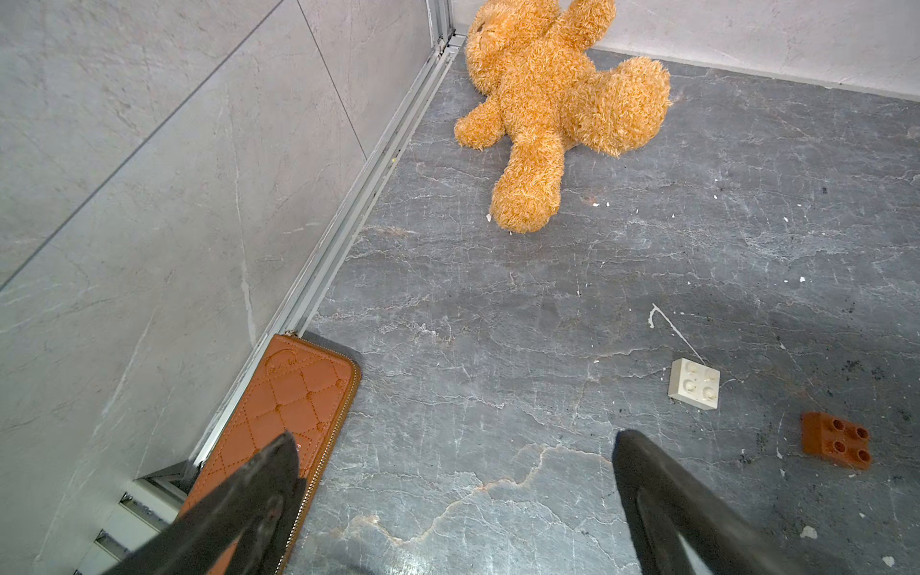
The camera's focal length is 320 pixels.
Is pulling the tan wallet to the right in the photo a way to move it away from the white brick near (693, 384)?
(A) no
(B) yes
(A)
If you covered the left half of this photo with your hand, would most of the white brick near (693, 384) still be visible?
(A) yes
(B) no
(A)
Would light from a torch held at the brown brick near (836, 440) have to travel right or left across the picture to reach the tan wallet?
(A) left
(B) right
(A)
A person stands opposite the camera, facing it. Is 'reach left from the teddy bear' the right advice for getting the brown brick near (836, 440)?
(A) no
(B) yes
(B)
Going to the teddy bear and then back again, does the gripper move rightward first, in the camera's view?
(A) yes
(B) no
(A)
